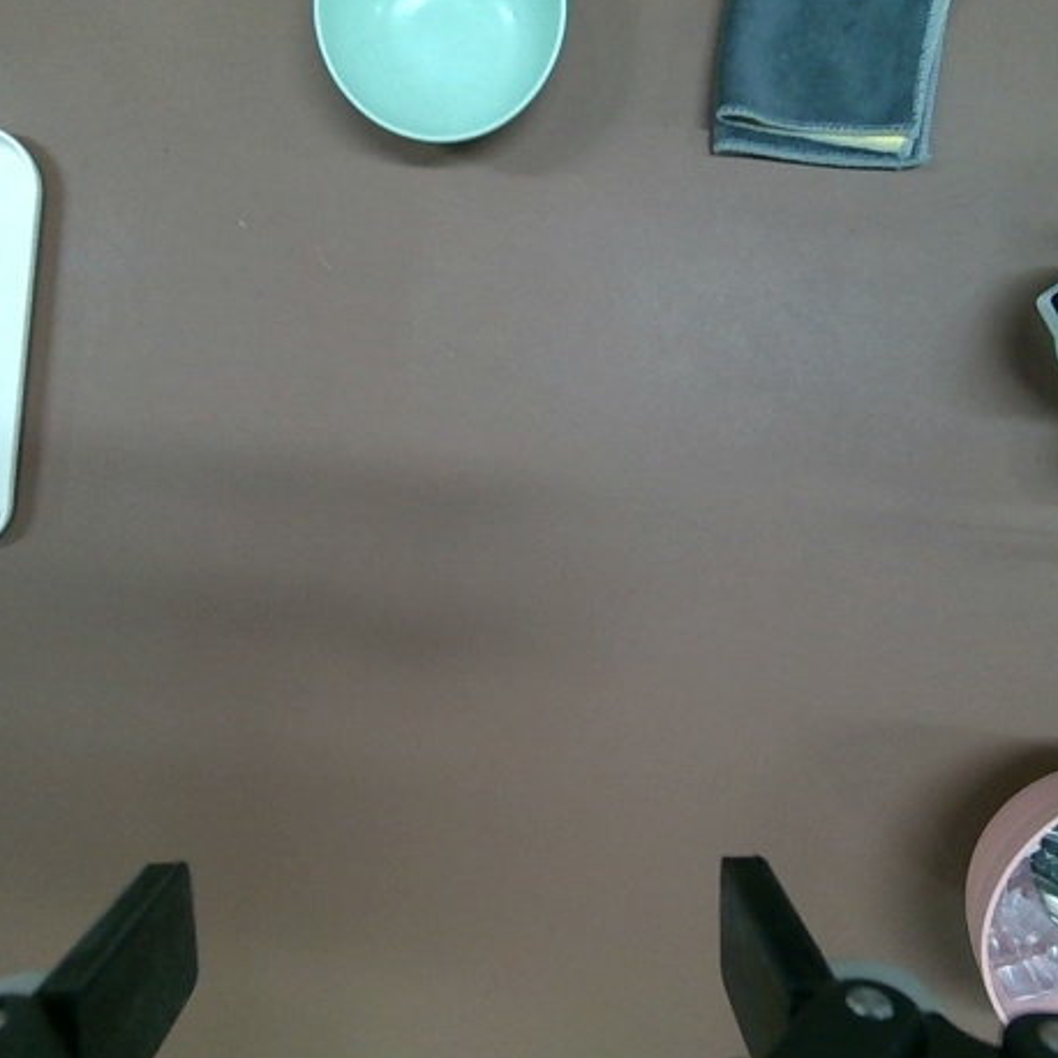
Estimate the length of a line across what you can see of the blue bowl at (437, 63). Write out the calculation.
Actual span ≈ 12.6 cm
Edge pixels: (329, 65), (553, 65)
Span in the image = 553 − 329 = 224 px
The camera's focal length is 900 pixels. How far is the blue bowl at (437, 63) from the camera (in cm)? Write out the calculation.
Distance from the camera = focal length × actual span / span in the image = 900 × 12.6 / 224 = 50.6 cm
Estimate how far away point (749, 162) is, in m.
0.52
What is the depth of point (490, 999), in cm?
62.8
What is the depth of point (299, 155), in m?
0.54
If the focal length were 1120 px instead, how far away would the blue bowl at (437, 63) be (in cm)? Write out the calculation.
Distance from the camera = focal length × actual span / span in the image = 1120 × 12.6 / 224 = 63.0 cm
